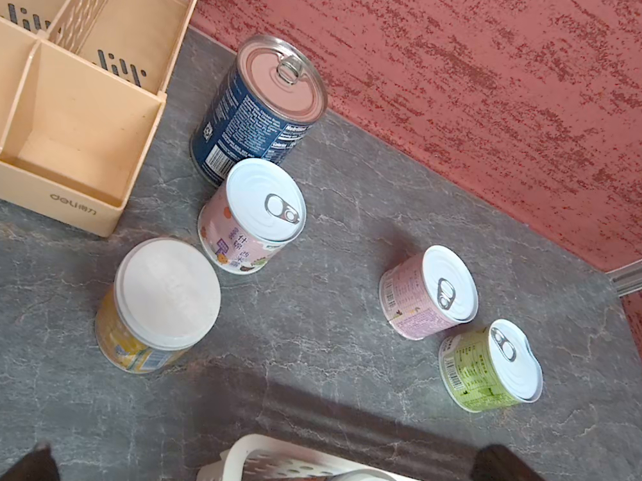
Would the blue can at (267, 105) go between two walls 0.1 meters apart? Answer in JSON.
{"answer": true}
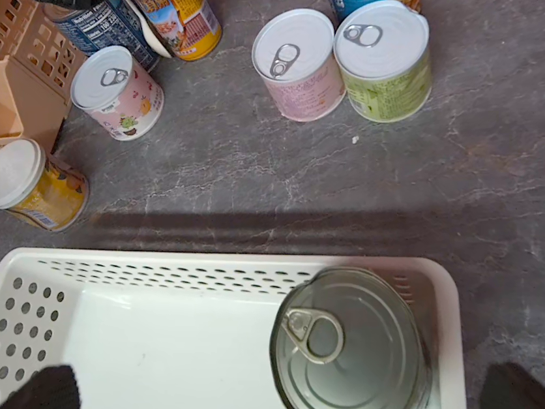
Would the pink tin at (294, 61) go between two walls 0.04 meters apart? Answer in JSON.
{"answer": false}
